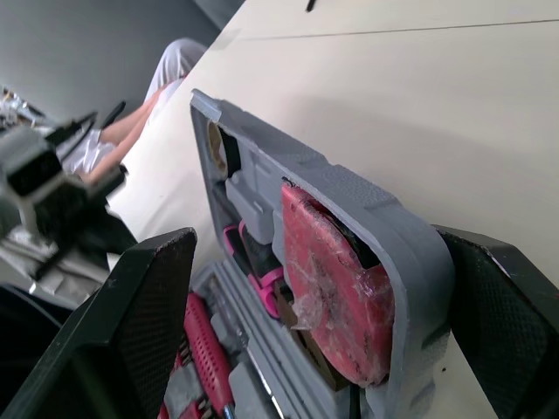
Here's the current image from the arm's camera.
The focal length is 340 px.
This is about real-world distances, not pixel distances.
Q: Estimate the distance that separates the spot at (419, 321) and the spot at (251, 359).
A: 16.7 centimetres
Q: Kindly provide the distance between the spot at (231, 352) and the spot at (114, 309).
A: 19.5 centimetres
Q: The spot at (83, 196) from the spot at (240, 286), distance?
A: 16.1 centimetres
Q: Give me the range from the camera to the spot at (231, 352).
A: 23.7 centimetres
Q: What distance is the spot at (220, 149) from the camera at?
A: 18.8 centimetres
